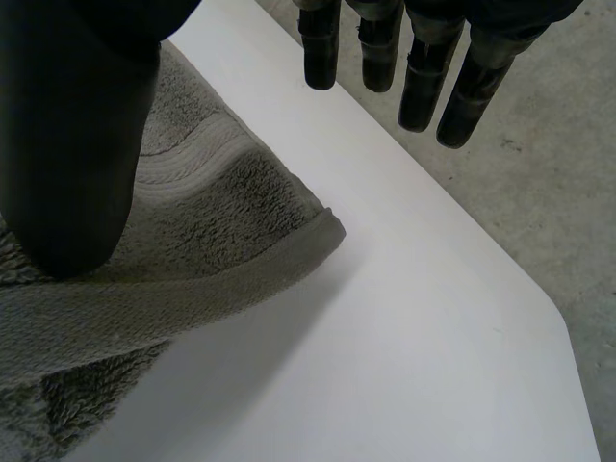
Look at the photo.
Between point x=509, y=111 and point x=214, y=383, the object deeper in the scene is point x=509, y=111.
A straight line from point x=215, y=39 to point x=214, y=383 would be 369 millimeters long.
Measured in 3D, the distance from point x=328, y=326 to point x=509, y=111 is 450 millimeters.
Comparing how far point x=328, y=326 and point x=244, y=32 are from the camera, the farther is point x=244, y=32.
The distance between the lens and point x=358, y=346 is 224 millimeters.
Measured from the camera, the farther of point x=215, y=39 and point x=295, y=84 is point x=295, y=84.
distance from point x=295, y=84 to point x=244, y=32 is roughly 97 millimeters
